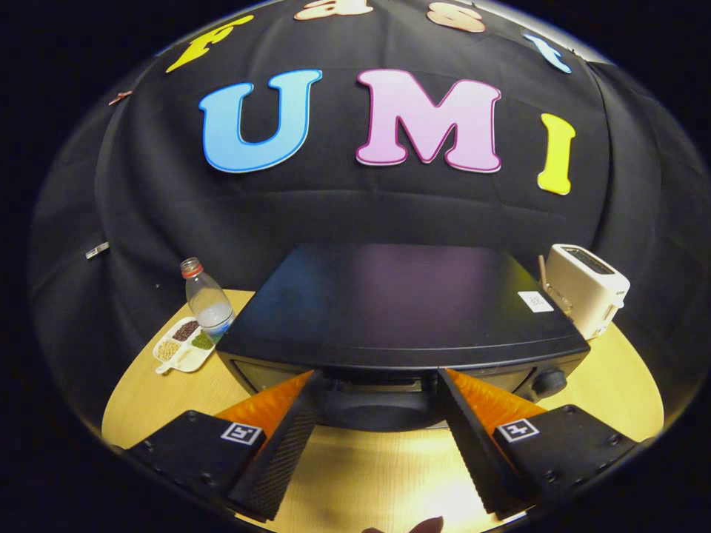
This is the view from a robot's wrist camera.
which one is more distant the spot at pixel (373, 237) or the toaster oven seen at (398, 310)
Answer: I think the spot at pixel (373, 237).
how far away is the spot at pixel (379, 323) from the camera in this shot
Answer: 7.1 in from the camera.
How far back from the lens is the spot at pixel (227, 160)?
Answer: Depth: 20.5 in.
